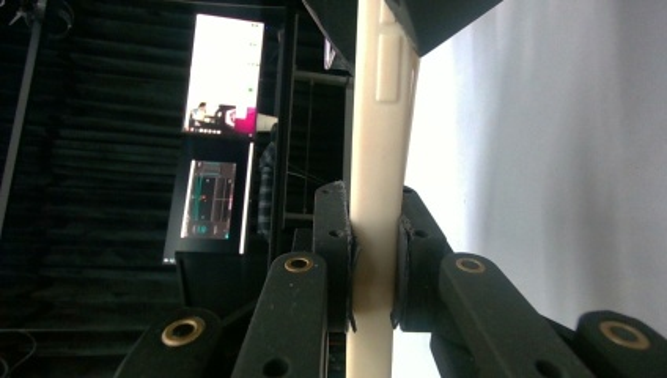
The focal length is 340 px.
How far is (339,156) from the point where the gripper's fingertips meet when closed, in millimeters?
1747

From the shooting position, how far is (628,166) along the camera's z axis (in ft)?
0.42

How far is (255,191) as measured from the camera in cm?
157.0

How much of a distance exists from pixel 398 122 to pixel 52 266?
7.163 feet

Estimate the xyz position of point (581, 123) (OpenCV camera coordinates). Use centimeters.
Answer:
(10.7, -2.8, 14.7)

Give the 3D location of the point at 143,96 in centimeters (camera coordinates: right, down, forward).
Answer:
(-104.4, -50.8, 186.8)

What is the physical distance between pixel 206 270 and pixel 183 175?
1.514 ft

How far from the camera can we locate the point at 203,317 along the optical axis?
62 mm

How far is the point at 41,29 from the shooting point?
6.019ft

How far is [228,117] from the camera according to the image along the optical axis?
164.4 cm

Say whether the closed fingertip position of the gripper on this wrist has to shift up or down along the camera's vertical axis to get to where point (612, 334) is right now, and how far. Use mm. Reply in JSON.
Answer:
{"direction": "down", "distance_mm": 17}

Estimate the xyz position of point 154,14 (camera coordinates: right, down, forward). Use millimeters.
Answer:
(-1025, -999, 1944)

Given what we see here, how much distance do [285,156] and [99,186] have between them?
1.19 meters

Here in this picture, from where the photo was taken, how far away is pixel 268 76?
172.6 centimetres

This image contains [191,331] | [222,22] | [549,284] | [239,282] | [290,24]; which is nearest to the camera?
[191,331]

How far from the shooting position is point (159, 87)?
189.2 cm

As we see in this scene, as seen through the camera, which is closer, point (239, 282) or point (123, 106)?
point (239, 282)

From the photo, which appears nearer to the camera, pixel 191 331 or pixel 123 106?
pixel 191 331

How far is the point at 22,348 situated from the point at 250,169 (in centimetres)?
139.8

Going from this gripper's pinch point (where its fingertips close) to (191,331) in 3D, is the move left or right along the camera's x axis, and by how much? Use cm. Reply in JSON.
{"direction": "left", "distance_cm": 3.5}

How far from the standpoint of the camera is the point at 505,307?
0.06 meters

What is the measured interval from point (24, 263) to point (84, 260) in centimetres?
27.2

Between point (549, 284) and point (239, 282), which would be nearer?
point (549, 284)

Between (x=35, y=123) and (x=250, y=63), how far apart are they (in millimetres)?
1189

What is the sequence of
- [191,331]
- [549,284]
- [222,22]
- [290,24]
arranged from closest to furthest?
[191,331] → [549,284] → [290,24] → [222,22]

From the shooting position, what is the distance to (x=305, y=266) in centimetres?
7.3

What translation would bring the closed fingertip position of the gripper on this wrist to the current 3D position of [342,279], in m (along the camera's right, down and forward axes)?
(-0.008, 0.014, -0.034)
